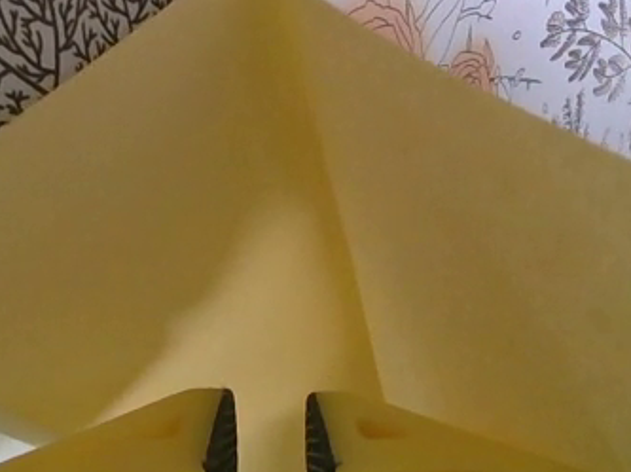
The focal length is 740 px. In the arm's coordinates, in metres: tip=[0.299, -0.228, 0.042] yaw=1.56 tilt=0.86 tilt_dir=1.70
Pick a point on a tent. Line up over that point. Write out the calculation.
Tent: at (215, 209)
Where the gripper would land: (148, 351)
Offset right in the image ≈ 0.015 m
Offset up in the image ≈ 0.017 m
Image right, in the arm's axes = (cos(yaw), sin(yaw)) = (cos(1.56), sin(1.56)) = (0.011, 1.000)
Image up, in the arm's axes = (-sin(yaw), cos(yaw)) = (-1.000, 0.011)
Move = offset right × image right + offset up × image up = 0.015 × (0.011, 1.000) + 0.017 × (-1.000, 0.011) = (-0.017, 0.015) m
Target = tip + move = (0.299, -0.228) + (-0.017, 0.015) = (0.282, -0.213) m
Length of the move = √((-0.017)² + 0.015²) = 0.023 m
Lined up before the move (within 0.02 m)? 0.023 ≥ 0.02, so no
